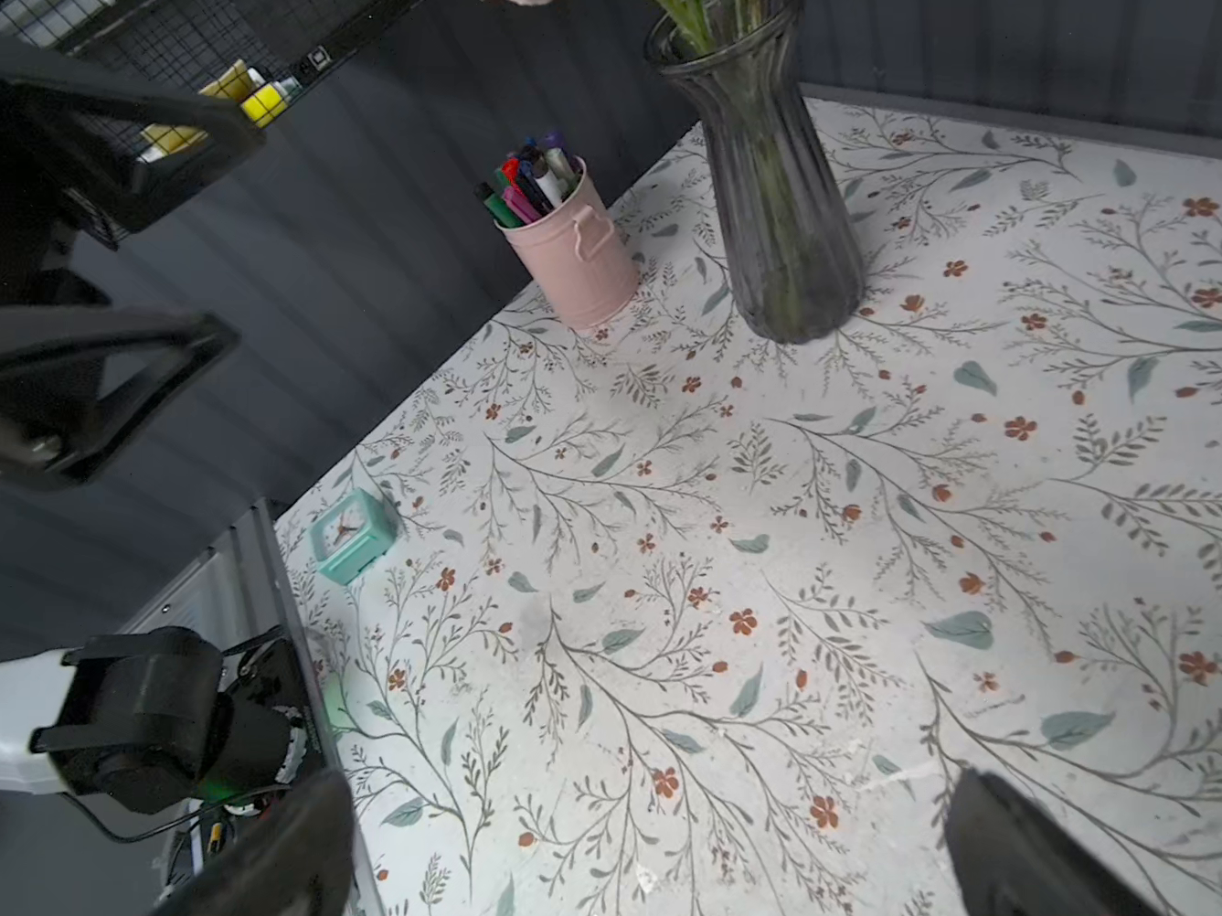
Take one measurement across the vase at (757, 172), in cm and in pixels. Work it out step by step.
Actual span ≈ 19.9 cm
Edges: (732, 42), (791, 342)
Span in the image = sqrt((791 - 732)^2 + (342 - 42)^2) = 306 px
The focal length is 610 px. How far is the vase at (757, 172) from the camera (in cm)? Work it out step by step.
Depth = focal length * actual span / span in the image = 610 * 19.9 / 306 = 39.7 cm
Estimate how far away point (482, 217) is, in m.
0.690
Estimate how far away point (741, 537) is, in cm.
41.1
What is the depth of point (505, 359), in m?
0.633
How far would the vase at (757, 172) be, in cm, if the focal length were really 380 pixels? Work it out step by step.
Depth = focal length * actual span / span in the image = 380 * 19.9 / 306 = 24.7 cm
